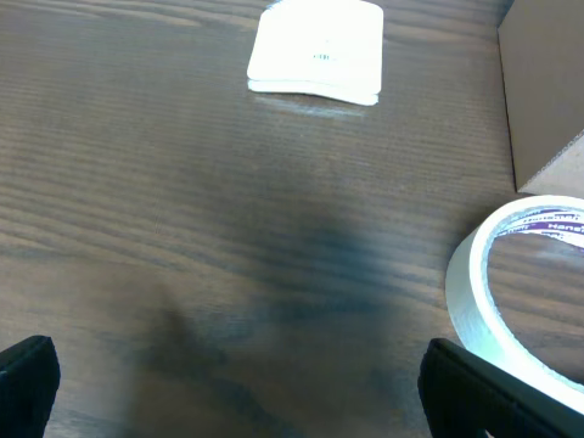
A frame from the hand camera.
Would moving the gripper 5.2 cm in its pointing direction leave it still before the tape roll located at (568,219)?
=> Yep.
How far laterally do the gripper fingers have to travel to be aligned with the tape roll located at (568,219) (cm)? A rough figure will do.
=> Right 15 cm.
